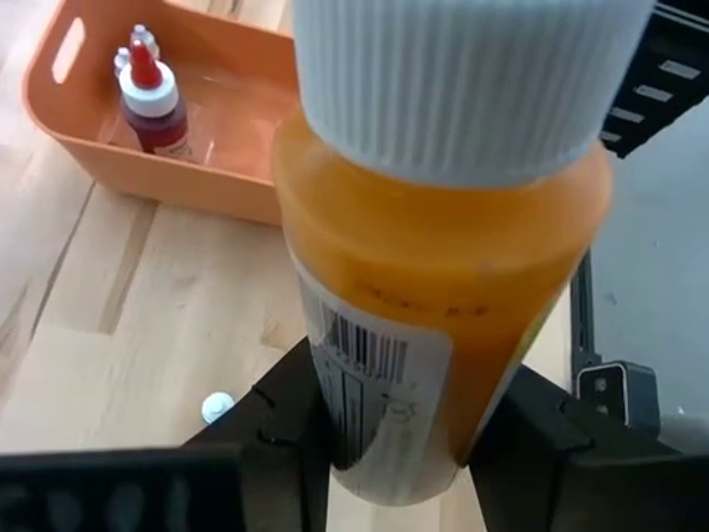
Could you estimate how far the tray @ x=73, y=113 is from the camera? Its depth is about 29.7 centimeters.
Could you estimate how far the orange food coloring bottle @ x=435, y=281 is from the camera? Its depth is about 3.9 centimeters.
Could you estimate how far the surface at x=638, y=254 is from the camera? Its depth is about 148.4 centimeters.
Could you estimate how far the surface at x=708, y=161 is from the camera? Its depth is about 169.4 centimeters.
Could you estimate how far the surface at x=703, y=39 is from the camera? Its depth is about 52.9 centimeters.
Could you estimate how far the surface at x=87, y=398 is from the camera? Its depth is about 27.8 centimeters.
